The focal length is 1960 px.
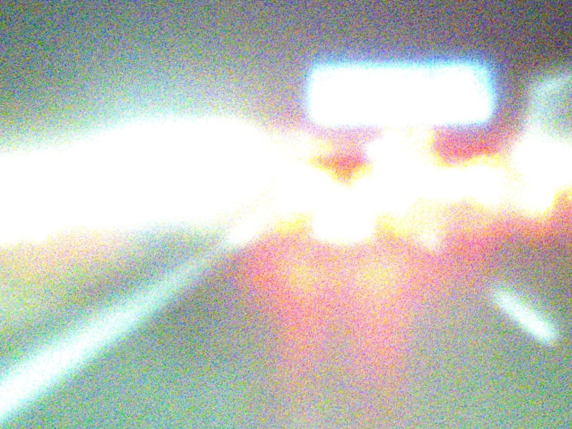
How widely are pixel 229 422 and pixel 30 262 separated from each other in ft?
25.8

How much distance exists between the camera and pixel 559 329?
1764cm

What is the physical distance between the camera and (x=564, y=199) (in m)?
58.0

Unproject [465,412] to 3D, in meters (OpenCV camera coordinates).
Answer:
(1.09, 1.20, 11.90)

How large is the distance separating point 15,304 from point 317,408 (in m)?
6.42

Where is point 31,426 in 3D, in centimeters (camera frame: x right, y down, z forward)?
(-146, 121, 1137)

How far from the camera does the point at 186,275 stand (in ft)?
84.5

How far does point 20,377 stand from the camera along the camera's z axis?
1343cm

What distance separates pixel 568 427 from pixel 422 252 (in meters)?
17.4

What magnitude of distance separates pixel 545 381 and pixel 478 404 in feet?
5.11

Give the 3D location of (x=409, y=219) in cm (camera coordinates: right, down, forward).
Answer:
(181, 8, 2880)

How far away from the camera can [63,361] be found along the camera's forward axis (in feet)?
48.4

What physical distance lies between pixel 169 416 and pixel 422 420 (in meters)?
1.49

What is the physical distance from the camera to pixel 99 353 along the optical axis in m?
15.5

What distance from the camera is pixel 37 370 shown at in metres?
14.0

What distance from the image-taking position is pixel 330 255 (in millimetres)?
28687

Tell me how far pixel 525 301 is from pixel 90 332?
19.5 ft

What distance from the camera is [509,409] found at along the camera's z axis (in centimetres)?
1212
